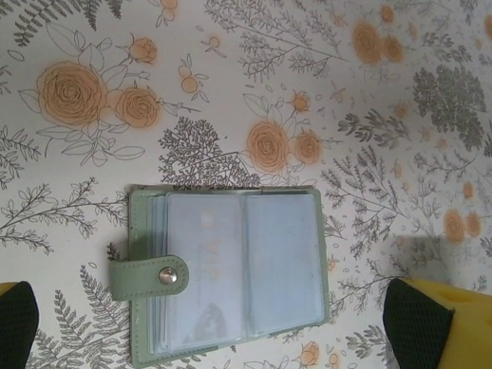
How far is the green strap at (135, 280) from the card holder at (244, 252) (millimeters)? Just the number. 81
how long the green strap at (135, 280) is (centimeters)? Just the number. 4.4
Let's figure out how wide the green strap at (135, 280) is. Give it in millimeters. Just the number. 21
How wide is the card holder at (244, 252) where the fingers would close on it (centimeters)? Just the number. 10.1
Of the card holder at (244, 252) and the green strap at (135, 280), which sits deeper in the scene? card holder
